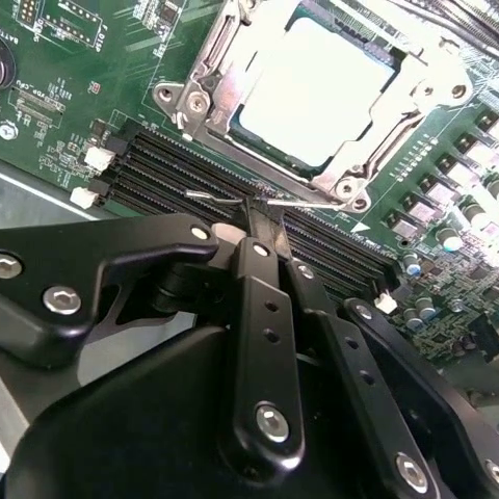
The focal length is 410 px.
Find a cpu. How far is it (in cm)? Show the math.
Position in the image: (315, 88)
Edge pixels: (284, 151), (346, 42)
Apparent size = √((346 − 284)² + (151 − 42)²) = 125 px
Real size ≈ 4.3 cm
Depth = focal length × real size ÷ apparent size = 410 × 4.3 ÷ 125 = 14.1 cm
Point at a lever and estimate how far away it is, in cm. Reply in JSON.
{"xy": [214, 197], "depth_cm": 18.2}
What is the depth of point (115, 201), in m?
0.185
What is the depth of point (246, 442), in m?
0.060
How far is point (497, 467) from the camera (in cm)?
8.2
